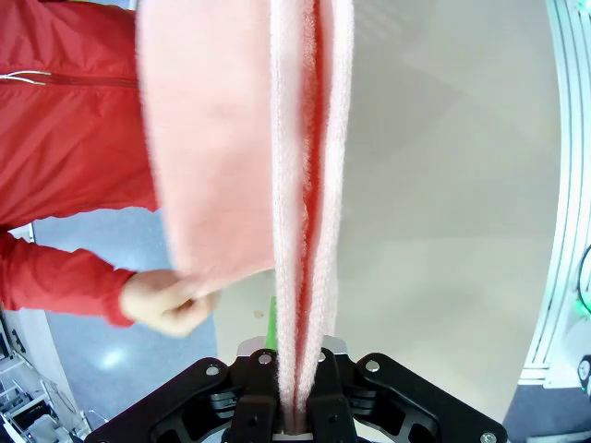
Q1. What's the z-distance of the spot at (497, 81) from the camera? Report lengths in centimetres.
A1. The depth is 39.6 centimetres.

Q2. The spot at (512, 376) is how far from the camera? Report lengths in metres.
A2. The spot at (512, 376) sits about 0.464 metres away.

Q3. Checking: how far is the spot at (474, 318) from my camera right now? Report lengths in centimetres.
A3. It's 47.4 centimetres away.

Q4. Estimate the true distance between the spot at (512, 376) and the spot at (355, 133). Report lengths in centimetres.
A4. That's roughly 50.2 centimetres.

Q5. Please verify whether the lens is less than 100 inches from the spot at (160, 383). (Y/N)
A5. Y

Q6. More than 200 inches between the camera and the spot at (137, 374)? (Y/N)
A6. N

